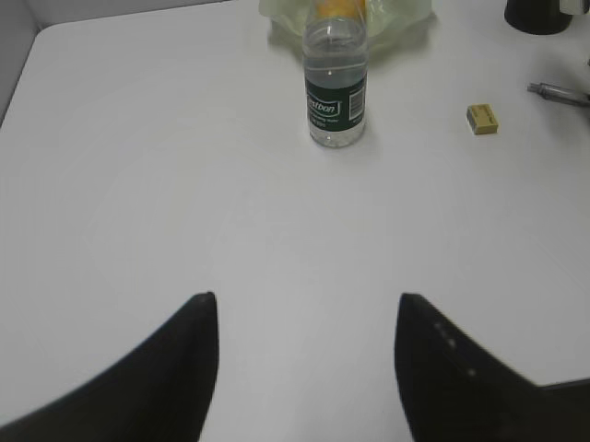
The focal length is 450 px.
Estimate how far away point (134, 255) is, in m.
0.402
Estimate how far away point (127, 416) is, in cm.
6.7
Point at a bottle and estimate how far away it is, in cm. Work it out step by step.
Pixel: (335, 36)
Edge pixels: (305, 73), (365, 73)
Span in the image = 365 - 305 = 60 px
Physical span: about 5.3 cm
Distance from the camera = focal length * physical span / span in the image = 450 * 5.3 / 60 = 39.8 cm
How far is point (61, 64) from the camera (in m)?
0.589
